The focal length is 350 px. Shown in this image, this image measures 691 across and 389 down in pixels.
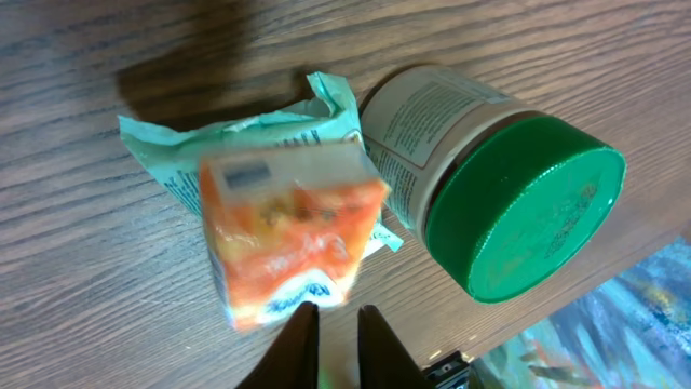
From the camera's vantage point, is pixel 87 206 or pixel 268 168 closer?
pixel 268 168

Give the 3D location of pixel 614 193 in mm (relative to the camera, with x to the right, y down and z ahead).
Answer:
(97, 0, 123)

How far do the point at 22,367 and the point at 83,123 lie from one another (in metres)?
0.127

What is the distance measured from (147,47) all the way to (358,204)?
84mm

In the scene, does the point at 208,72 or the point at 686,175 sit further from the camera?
the point at 686,175

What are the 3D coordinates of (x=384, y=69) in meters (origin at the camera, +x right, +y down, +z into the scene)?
(0.019, -0.053, 0.152)

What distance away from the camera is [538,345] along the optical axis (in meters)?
0.901

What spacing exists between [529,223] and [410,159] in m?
0.044

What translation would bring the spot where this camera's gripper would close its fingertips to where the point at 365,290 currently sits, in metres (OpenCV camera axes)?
(0.016, 0.032, 0.146)

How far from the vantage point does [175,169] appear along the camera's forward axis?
0.111m

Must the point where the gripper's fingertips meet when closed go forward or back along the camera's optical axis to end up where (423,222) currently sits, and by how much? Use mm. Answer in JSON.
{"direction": "forward", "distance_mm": 30}

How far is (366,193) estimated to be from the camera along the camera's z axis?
0.112m

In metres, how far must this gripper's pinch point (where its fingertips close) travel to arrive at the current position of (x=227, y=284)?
0.037

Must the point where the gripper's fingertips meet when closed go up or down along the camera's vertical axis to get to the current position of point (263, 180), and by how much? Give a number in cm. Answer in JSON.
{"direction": "up", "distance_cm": 3.8}

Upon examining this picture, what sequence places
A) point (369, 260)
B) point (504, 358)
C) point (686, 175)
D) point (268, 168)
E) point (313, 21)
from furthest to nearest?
point (504, 358) > point (686, 175) > point (369, 260) > point (313, 21) > point (268, 168)

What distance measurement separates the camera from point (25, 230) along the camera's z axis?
12.6 cm

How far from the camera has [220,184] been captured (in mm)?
102

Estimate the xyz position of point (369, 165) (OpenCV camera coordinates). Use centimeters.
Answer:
(0.9, -0.9, 11.8)

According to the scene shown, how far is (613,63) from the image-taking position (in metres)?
0.218

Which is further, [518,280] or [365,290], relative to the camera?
[365,290]

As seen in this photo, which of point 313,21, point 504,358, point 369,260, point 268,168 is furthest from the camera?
point 504,358

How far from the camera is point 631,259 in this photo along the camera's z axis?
0.468 metres

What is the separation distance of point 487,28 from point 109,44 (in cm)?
15.4

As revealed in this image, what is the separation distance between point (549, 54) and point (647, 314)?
72.7 cm

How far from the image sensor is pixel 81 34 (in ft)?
0.336

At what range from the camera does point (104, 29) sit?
104mm

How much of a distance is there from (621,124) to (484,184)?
237 mm
